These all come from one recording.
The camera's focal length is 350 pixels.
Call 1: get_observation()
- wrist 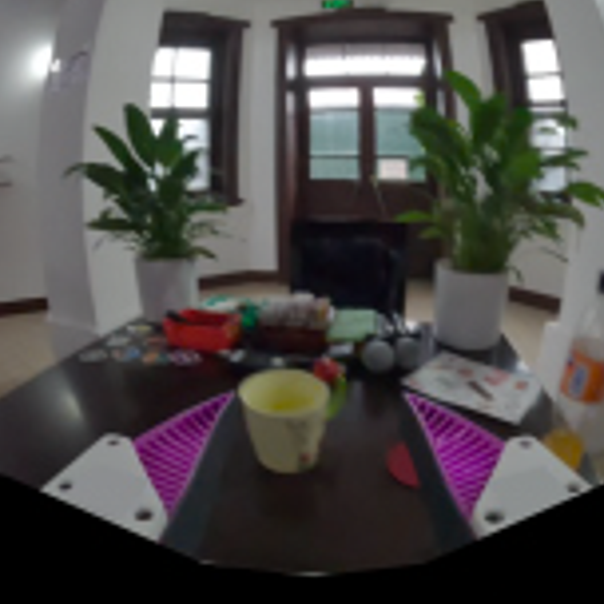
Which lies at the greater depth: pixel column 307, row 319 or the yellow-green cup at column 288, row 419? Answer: pixel column 307, row 319
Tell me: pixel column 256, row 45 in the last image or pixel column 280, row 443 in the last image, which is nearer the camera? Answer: pixel column 280, row 443 in the last image
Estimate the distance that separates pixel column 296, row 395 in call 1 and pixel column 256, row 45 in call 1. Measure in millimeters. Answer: 4478 mm
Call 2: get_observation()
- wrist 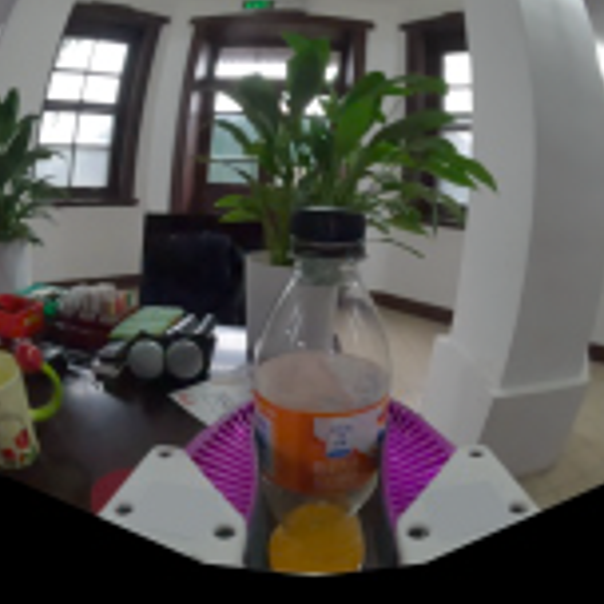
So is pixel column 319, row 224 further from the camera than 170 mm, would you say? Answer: no
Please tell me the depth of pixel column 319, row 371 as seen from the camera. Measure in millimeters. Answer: 100 mm
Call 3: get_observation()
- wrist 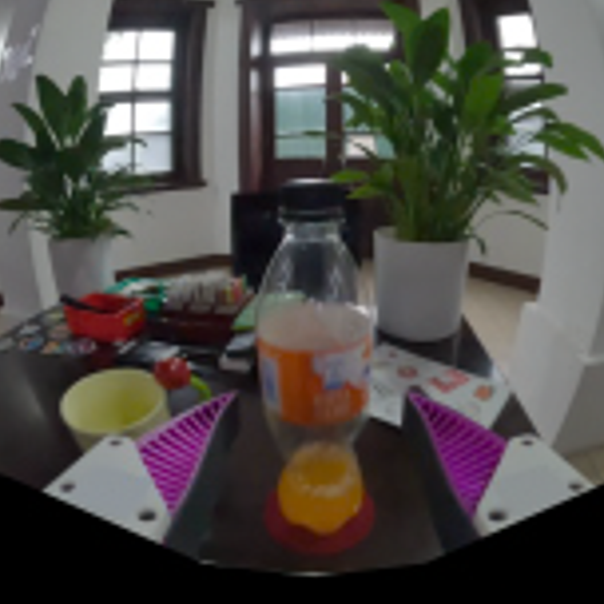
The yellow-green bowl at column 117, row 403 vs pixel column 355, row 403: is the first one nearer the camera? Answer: no
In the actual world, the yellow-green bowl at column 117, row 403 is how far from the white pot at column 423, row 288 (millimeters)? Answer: 461 mm
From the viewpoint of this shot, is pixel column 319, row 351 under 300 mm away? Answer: yes
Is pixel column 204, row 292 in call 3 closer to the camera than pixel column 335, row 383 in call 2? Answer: no
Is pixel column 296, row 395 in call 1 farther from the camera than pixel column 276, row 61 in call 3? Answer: no
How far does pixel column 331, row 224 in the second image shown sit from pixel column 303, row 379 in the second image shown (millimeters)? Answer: 46 mm
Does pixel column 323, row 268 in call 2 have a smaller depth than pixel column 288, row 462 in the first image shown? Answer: yes
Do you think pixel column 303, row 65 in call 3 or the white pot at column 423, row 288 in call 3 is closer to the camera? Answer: the white pot at column 423, row 288 in call 3
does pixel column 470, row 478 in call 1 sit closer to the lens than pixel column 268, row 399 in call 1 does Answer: yes
